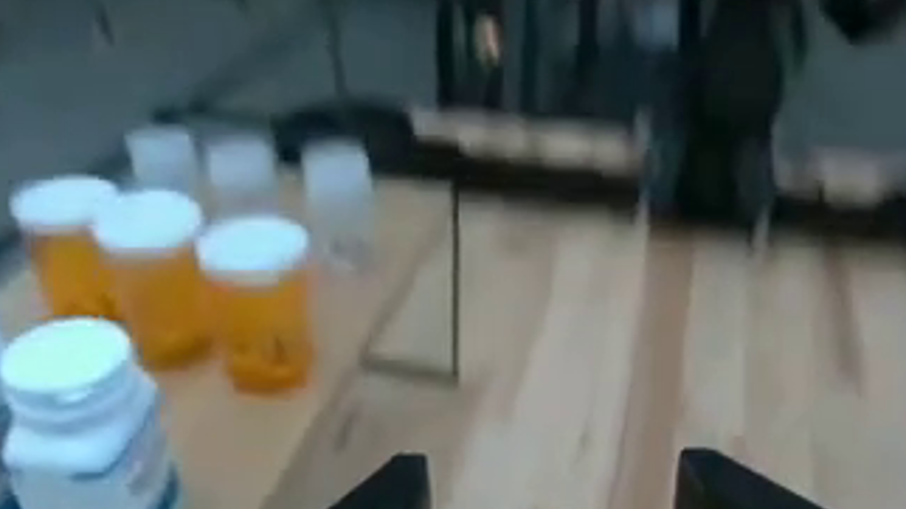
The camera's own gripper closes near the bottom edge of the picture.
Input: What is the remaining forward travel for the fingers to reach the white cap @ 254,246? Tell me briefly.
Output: Around 26.8 cm forward.
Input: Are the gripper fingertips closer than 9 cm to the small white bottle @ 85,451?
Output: No
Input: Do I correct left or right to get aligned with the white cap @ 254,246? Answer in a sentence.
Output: I'd say left.
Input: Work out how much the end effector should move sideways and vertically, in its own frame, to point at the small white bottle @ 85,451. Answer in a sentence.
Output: The gripper should go 12.6 cm left and 7.1 cm down.
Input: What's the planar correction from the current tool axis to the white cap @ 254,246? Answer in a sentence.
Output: To line the gripper up with the white cap @ 254,246 in its own frame, it should move 9.8 cm left and 3.8 cm down.
